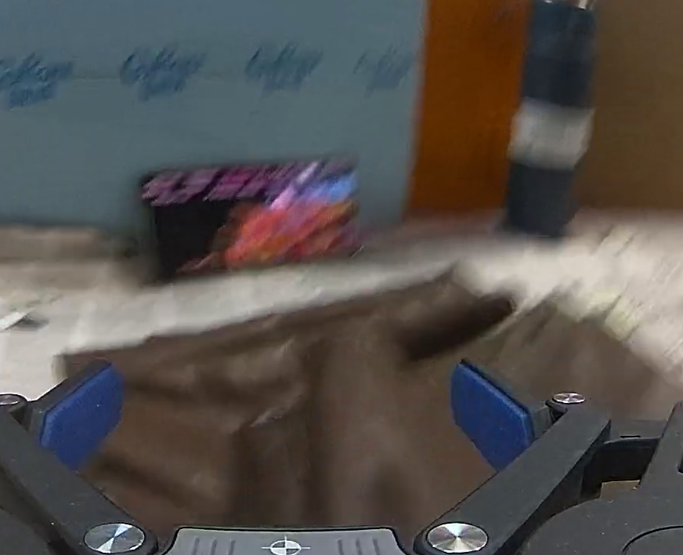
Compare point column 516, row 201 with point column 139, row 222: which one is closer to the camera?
point column 139, row 222
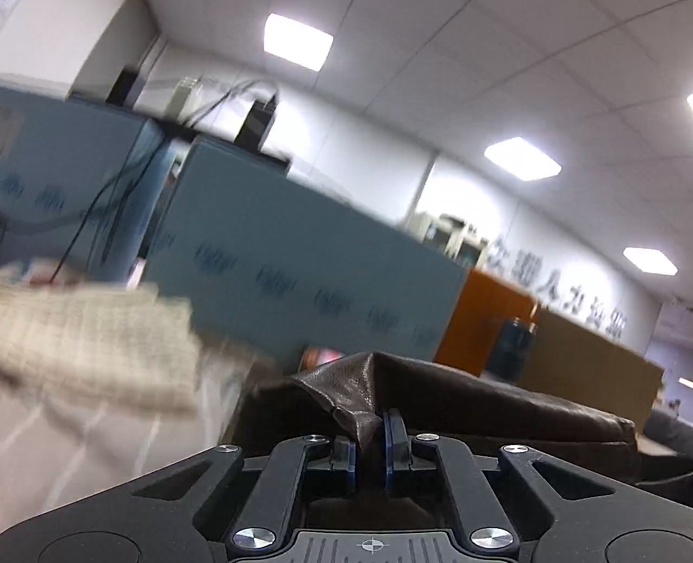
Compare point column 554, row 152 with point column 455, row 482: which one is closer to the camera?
point column 455, row 482
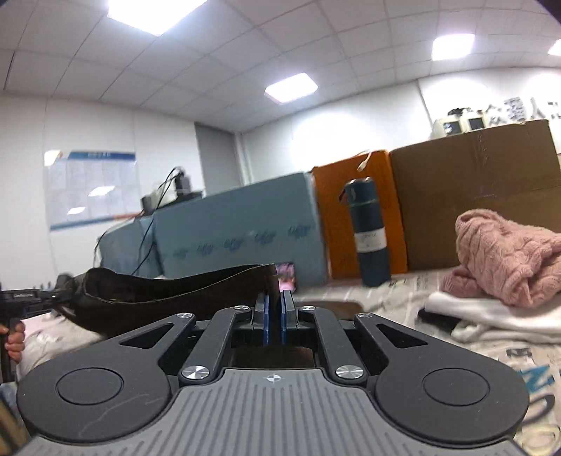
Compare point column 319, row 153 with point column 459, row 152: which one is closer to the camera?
point column 459, row 152
